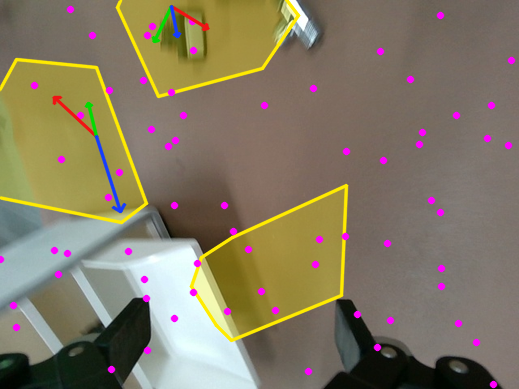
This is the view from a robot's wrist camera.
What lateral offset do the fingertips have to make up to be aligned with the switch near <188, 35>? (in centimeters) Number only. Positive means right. -7.0
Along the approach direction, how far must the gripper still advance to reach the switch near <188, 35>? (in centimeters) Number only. 19.7
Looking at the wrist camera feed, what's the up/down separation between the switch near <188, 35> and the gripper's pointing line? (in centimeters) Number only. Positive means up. 22.4
